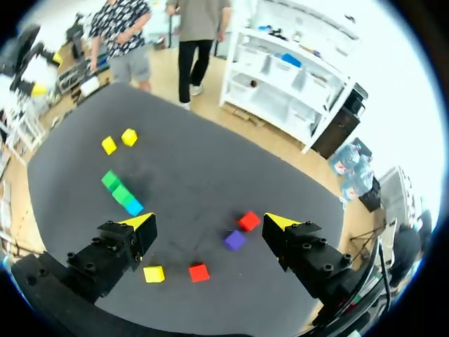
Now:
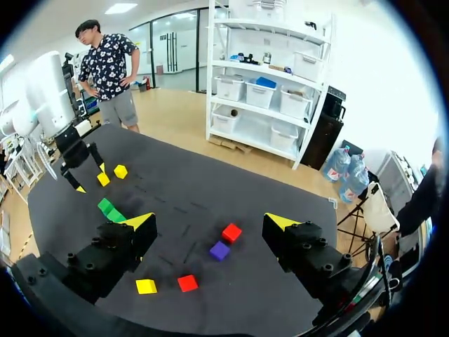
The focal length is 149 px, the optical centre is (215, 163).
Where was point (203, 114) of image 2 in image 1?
[220, 79]
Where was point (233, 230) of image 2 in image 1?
[250, 218]
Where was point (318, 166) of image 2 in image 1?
[326, 155]
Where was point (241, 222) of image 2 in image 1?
[257, 208]
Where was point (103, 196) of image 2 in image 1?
[108, 167]
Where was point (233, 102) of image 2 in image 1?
[254, 72]
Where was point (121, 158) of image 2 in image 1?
[130, 122]
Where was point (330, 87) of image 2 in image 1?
[356, 84]
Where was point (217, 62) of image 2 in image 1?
[244, 30]
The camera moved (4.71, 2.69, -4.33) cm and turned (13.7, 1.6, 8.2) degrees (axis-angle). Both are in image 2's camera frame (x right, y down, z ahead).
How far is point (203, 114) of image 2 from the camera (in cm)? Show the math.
In image 1: (220, 79)
Lens distortion: too large to triangulate
Estimated depth ≈ 231.4 cm
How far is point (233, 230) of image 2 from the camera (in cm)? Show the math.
In image 1: (250, 218)
Lens distortion: too large to triangulate
Estimated depth ≈ 29.2 cm
